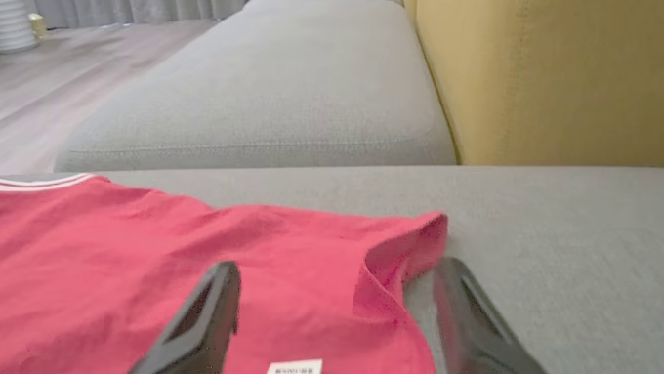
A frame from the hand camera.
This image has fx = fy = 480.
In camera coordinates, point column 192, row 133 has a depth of 65 cm.
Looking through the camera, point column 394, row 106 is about 68 cm away.
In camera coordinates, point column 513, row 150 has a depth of 56 cm.
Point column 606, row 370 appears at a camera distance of 22 cm.
